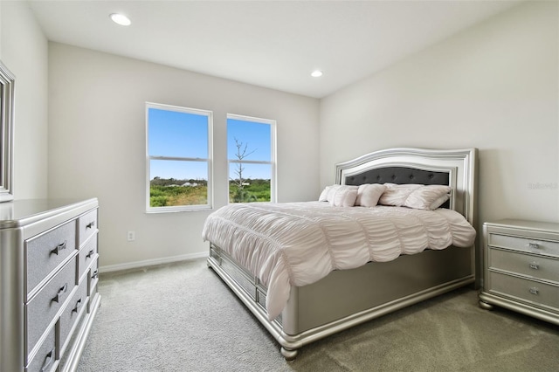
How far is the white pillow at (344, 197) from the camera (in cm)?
293.6
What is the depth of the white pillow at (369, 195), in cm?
285.2
